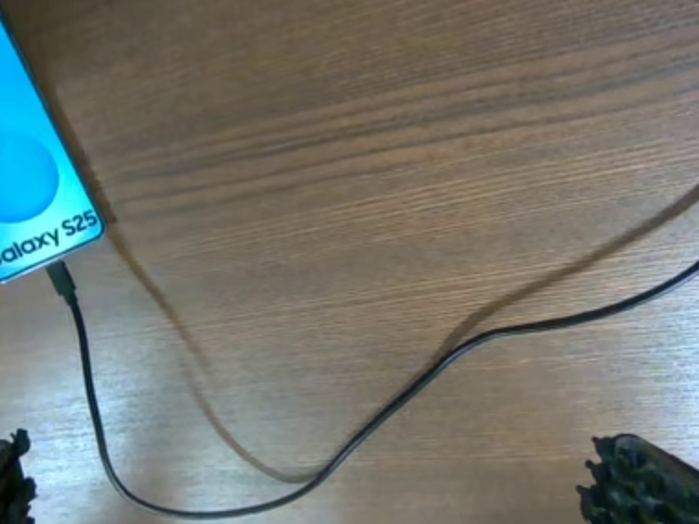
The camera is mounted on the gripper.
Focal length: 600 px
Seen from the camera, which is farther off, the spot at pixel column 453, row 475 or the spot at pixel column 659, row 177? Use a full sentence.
Between the spot at pixel column 659, row 177 and the spot at pixel column 453, row 475, the one that lies farther from the camera is the spot at pixel column 453, row 475.
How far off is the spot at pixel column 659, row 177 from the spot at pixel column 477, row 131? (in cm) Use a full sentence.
The real-world distance between the spot at pixel column 477, row 131 and the spot at pixel column 659, row 177 is approximately 8.2 cm.
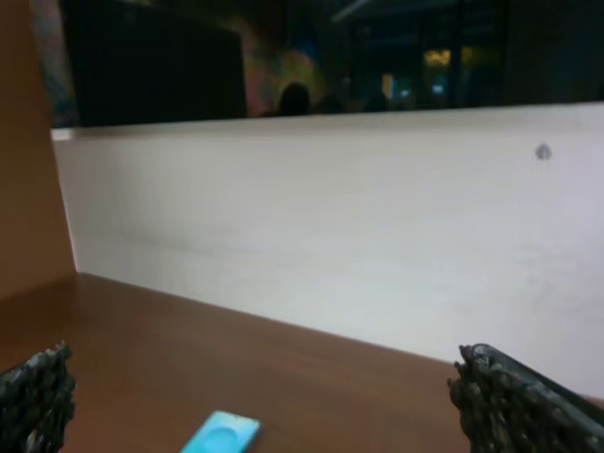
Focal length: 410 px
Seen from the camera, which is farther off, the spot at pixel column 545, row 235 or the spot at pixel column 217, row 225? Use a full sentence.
Between the spot at pixel column 217, row 225 and the spot at pixel column 545, row 235, the one that lies farther from the camera is the spot at pixel column 217, row 225.
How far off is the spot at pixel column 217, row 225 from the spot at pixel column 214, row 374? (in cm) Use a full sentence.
The real-world distance between the spot at pixel column 214, row 374 and the spot at pixel column 217, row 225 is approximately 31.1 cm.
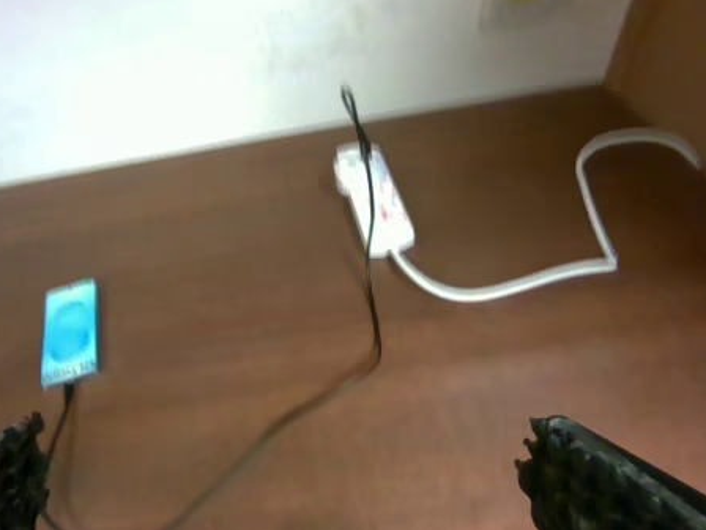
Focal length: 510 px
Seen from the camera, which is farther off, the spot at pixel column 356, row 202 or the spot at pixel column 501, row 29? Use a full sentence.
Between the spot at pixel column 501, row 29 and the spot at pixel column 356, row 202, the one that lies farther from the camera is the spot at pixel column 501, row 29.
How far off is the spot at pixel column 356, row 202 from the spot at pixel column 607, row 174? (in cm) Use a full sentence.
The real-world distance between the spot at pixel column 607, row 174 and the spot at pixel column 356, row 202 is approximately 36.6 cm.
